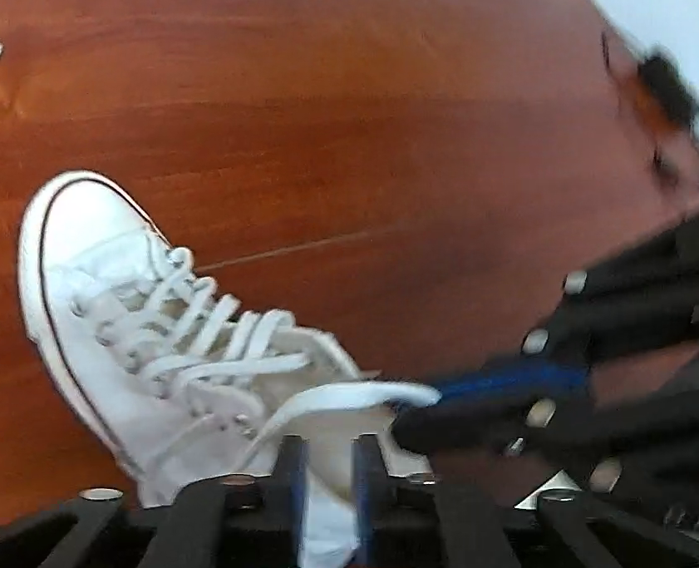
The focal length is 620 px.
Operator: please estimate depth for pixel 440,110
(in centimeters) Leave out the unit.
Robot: 59.8
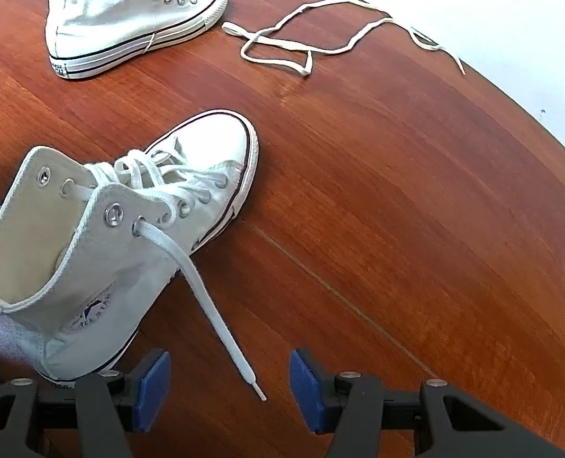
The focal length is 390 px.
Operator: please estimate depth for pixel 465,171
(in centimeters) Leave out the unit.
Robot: 41.0
